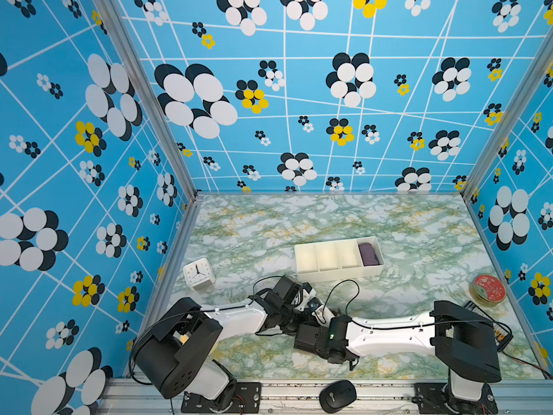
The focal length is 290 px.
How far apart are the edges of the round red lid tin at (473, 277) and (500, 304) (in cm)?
10.6
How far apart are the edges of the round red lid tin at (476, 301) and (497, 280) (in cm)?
10.2
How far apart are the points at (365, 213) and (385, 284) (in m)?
0.32
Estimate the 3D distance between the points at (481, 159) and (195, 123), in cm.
107.8
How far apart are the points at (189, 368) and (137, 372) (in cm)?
52.2
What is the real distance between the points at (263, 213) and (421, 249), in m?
0.62
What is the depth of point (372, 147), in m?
1.10
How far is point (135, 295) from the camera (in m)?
0.90
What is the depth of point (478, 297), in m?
0.90
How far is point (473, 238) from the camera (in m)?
1.08
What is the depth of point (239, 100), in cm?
95.5
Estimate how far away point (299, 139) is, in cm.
107.1
